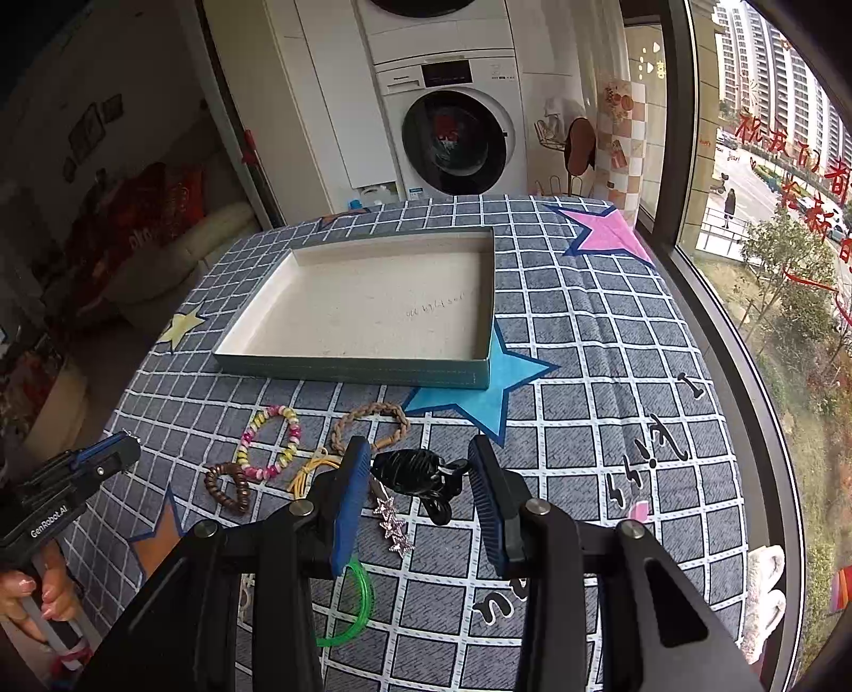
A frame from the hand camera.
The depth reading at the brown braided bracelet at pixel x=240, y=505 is 21.9 centimetres.
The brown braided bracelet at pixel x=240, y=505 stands 1.8 centimetres high.
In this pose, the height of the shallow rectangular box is 3.6 centimetres.
